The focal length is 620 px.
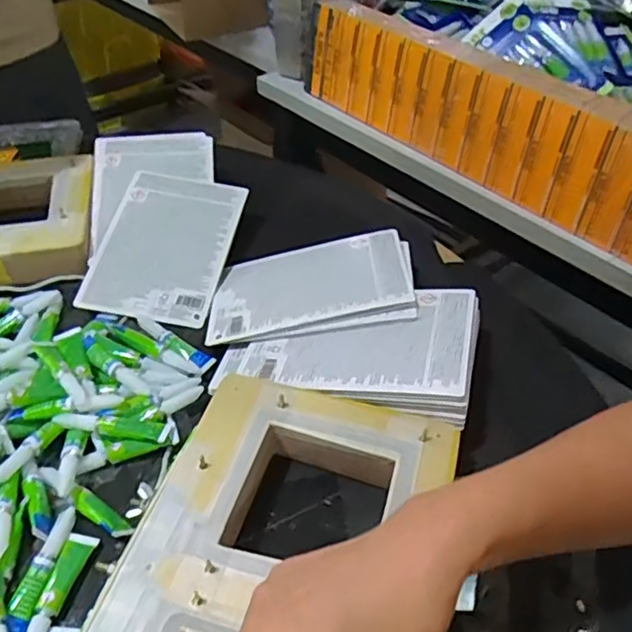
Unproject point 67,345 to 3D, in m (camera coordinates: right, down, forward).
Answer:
(-0.190, 0.022, 0.475)

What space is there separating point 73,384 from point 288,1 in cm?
64.3

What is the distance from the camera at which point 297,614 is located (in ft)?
0.82

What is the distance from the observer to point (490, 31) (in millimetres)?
710

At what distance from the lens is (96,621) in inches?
12.74

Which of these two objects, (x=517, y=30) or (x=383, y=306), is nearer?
(x=383, y=306)

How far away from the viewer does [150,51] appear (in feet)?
7.75

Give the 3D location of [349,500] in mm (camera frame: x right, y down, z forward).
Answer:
(22, 123, 412)

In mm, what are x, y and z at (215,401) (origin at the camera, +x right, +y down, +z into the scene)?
(-69, 59, 426)

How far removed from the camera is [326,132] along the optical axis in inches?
33.64

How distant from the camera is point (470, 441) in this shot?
0.44 metres

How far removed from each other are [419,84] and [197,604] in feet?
1.96

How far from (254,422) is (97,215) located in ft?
0.98

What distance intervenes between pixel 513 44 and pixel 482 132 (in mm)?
120

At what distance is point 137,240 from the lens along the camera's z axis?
1.898 feet

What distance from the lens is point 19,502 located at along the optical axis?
40.0 centimetres

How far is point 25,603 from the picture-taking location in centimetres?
35.7

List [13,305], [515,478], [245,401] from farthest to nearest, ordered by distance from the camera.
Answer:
[13,305]
[245,401]
[515,478]

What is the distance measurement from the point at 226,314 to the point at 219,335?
0.03 meters

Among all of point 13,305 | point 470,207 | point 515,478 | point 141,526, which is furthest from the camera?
point 470,207

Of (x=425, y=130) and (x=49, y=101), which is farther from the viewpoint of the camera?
(x=49, y=101)

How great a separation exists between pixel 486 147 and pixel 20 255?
478mm

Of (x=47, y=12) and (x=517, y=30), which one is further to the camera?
(x=47, y=12)
